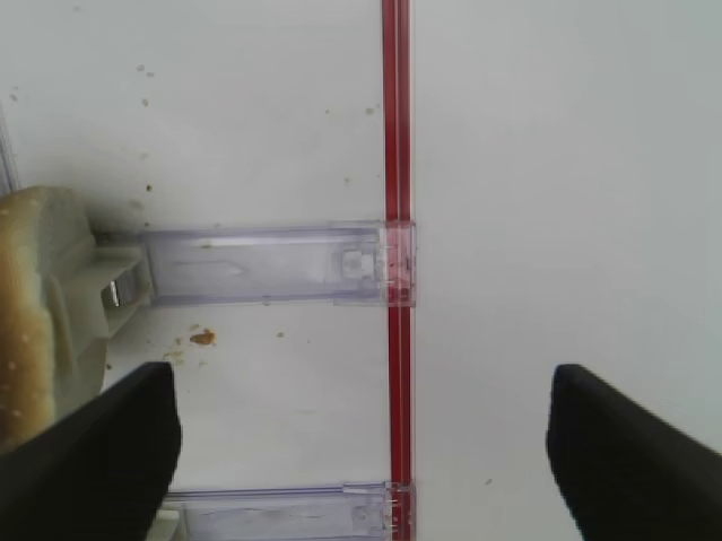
Q1. Give me the range from the camera to point (153, 485). [millimetres] Leave out the unit.
A1. 108

Q2. Looking at this photo, what's the depth of point (313, 122) in millimetres? Leave out the unit.
A2. 219

Q3. Find the distance between point (685, 105) and the camera. [millimetres] Leave out the unit.
A3. 217

Q4. How much extra distance from the camera does point (437, 374) have compared with point (235, 76) in millimetres? Leave out the unit.
A4. 48

Q5. Please report the distance between the lens and point (396, 247). [millimetres] Leave out the unit.
A5. 238

Q6. What's the length of the vector from point (153, 485) to point (685, 105) in millimetres? Leave out the unit.
A6. 227

Q7. Based on this photo, what's the distance between point (313, 122) and point (677, 313) in millimetres? Leave out the unit.
A7. 182

